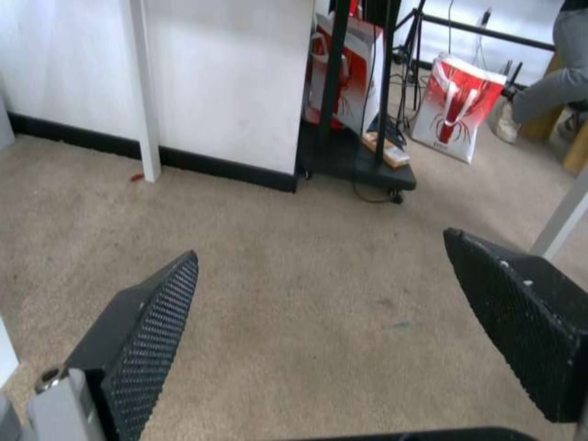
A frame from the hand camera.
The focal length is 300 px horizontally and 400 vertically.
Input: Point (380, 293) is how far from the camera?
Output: That's 73.7 centimetres.
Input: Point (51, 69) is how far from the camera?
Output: That's 83.7 centimetres.
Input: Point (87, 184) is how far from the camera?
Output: That's 82.1 centimetres.
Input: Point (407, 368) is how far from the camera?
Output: That's 60.7 centimetres.
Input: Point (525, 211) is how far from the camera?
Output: That's 118.4 centimetres.
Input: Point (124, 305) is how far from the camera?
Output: That's 9.1 centimetres.
